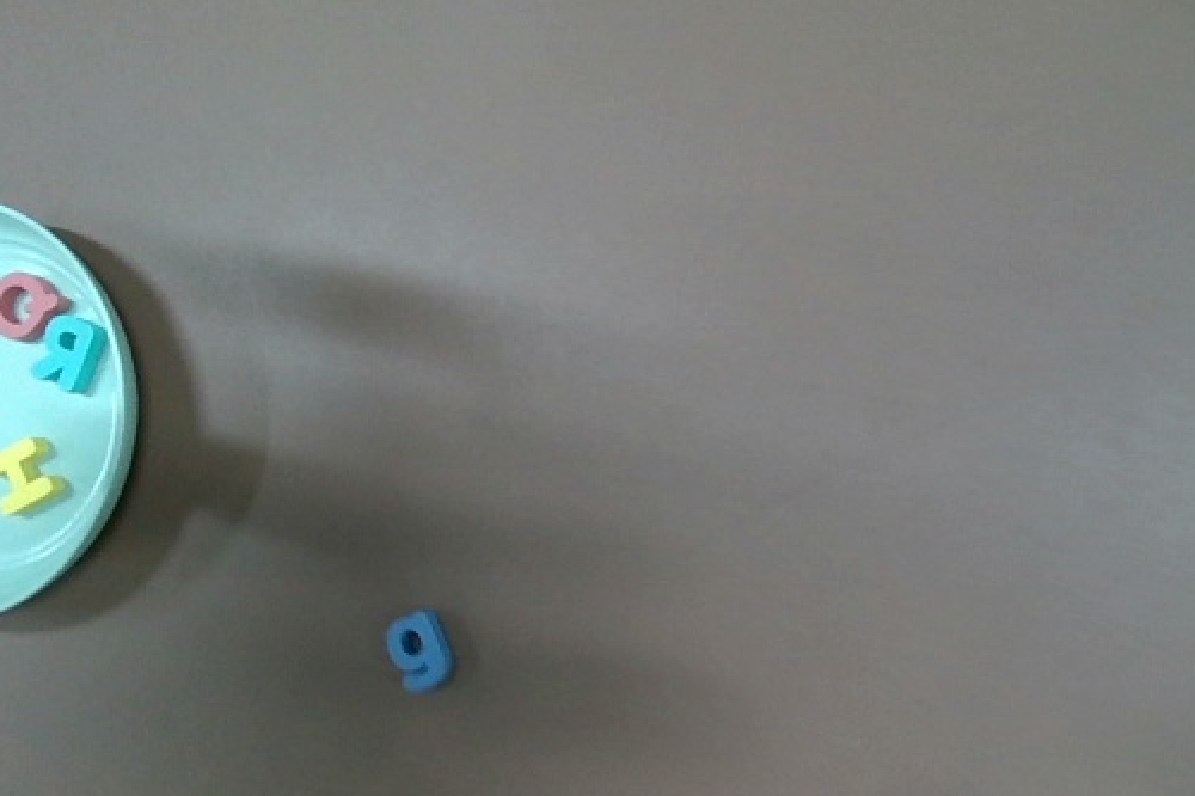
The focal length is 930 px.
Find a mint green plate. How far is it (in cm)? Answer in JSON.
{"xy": [1, 560], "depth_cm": 43.3}
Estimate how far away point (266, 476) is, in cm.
42.6
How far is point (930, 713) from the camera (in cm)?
37.6
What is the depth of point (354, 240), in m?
0.420
